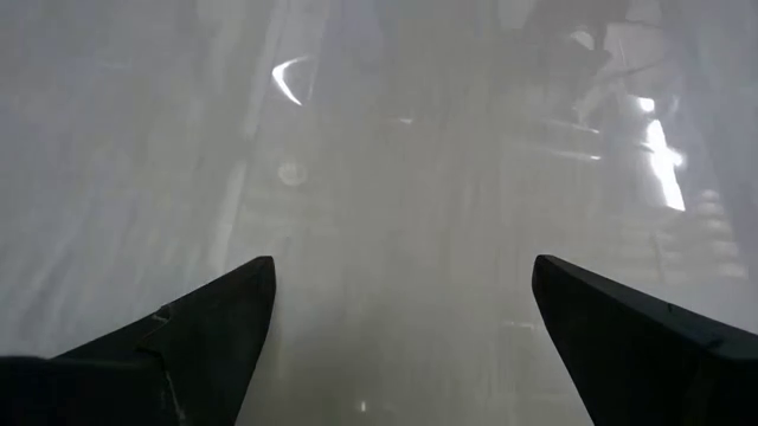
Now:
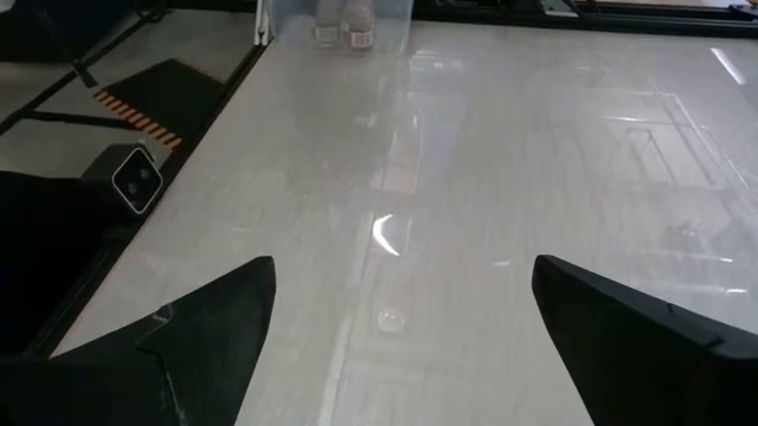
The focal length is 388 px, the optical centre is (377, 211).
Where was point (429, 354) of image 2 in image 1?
[214, 24]
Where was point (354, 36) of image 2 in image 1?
out of view
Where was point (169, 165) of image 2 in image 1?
out of view
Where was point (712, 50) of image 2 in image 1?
out of view
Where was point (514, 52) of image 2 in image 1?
out of view
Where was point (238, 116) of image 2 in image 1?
out of view
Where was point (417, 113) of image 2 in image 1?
out of view
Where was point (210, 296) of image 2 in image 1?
on the gripper
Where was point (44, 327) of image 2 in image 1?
out of view
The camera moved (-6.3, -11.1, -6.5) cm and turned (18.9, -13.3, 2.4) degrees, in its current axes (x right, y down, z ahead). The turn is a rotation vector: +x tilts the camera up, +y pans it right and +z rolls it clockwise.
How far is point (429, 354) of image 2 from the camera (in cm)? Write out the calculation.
Match in image 1: (214, 24)
Lens distortion: small
Corrected for the turn = (214, 24) rotated by (-18.9, 13.3, -2.4) degrees = (318, 176)
Parallax in y = 176 − 354 = -178 px
Pixels from centre = 176 − 211 = -35 px
Depth = (focal length × move down − pixels from centre × move ahead) ÷ parallax = (388 × (-11.1) − (-35) × (-6.5)) ÷ (-178) = (-4306.8 − 227.5) ÷ (-178) = -4534.3 ÷ (-178) = 25.5 cm
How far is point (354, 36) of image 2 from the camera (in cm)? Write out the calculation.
Match in image 1: out of view, so can't triangulate
Depth by eye ≈ 51.8 cm
